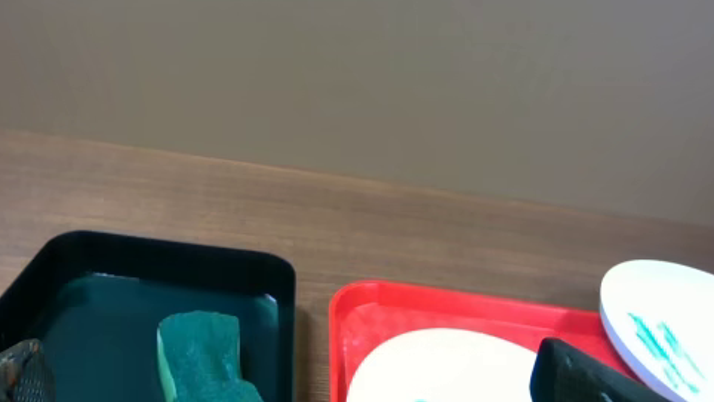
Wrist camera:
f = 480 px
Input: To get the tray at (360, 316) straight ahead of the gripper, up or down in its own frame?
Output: Down
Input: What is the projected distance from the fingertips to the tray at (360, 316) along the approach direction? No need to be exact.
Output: 23 centimetres
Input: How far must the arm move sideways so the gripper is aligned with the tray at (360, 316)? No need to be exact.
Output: Right by 5 centimetres
